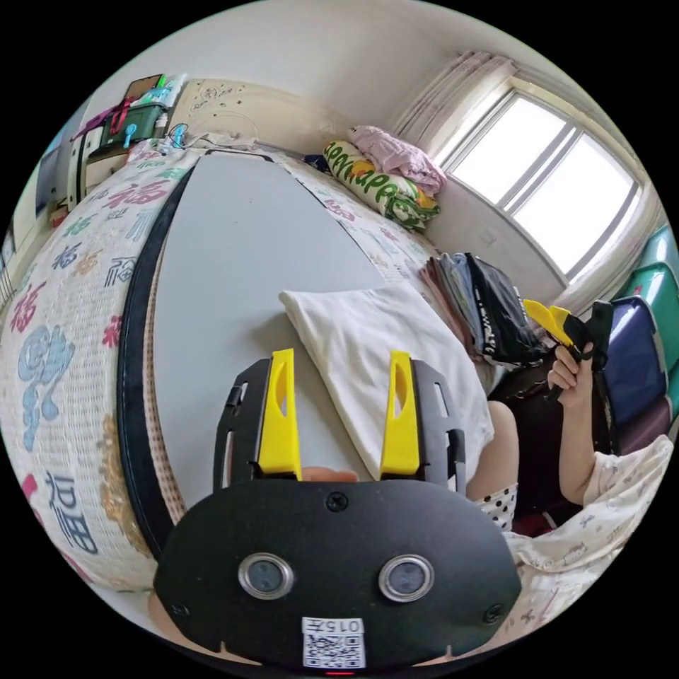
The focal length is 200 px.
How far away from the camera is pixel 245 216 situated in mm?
508

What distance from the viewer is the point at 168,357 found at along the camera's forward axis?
0.221 meters

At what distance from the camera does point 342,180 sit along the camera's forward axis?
163.3 centimetres

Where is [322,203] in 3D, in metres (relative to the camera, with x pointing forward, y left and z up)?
(0.901, 0.100, 0.769)

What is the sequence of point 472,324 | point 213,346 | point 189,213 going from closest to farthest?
point 213,346 < point 189,213 < point 472,324

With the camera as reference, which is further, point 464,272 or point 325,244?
point 464,272

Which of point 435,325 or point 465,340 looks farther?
point 465,340

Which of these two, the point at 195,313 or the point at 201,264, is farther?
the point at 201,264

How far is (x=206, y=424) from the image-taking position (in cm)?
21.0

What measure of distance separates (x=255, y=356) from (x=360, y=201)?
1855mm

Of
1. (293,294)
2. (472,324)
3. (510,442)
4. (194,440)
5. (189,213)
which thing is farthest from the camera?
(472,324)

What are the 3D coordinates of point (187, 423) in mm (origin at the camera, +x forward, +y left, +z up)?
(195, 195, -96)

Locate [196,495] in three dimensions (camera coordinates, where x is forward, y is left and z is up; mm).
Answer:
(156, 170, -174)

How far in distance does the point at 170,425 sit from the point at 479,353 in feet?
3.222

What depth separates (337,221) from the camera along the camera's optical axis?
80.4cm

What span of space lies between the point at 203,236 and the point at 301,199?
608 mm

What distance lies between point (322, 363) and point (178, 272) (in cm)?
34.2

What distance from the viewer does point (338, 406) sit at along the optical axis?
30.3 cm

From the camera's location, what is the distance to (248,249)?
42.6 centimetres

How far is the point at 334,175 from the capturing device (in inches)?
67.89

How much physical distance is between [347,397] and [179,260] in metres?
0.442

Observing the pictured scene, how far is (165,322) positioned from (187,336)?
0.051m

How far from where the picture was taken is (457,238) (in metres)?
1.654
